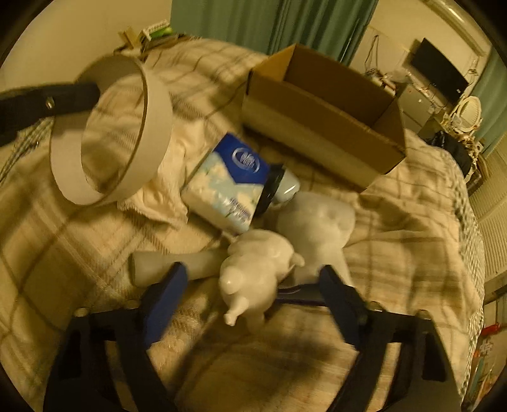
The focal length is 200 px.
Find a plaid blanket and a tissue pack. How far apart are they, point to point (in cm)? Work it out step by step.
Plaid blanket: pixel (414, 251), depth: about 14.7 cm
Tissue pack: pixel (224, 190), depth: about 13.8 cm
Difference across the image: about 19.4 cm
Depth difference = 14.7 - 13.8 = 0.9 cm
Distance = sqrt(difference across the image^2 + depth difference^2) = sqrt(19.4^2 + 0.9^2) = 19.4 cm
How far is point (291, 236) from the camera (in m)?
0.16
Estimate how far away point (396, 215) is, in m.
0.20
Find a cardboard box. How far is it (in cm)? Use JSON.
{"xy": [303, 99], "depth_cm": 18.9}
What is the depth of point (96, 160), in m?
0.12
